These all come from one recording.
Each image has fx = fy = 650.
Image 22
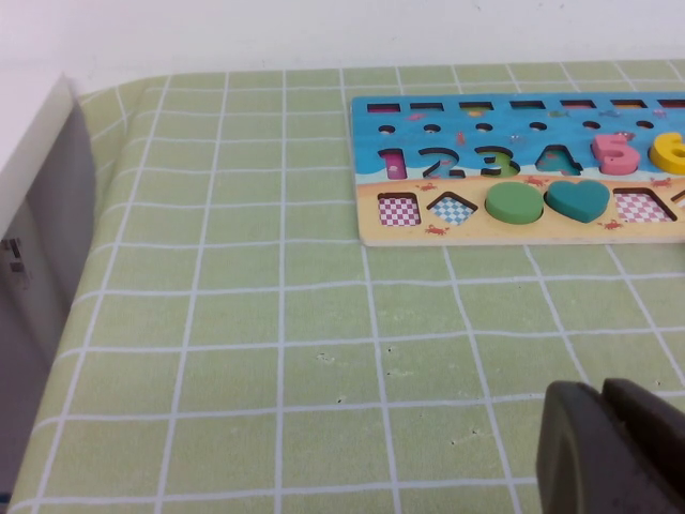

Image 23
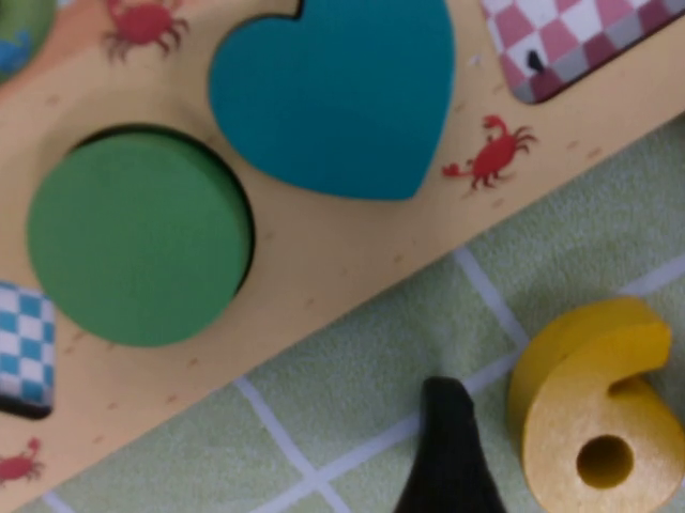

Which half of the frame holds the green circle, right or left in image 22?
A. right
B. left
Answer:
A.
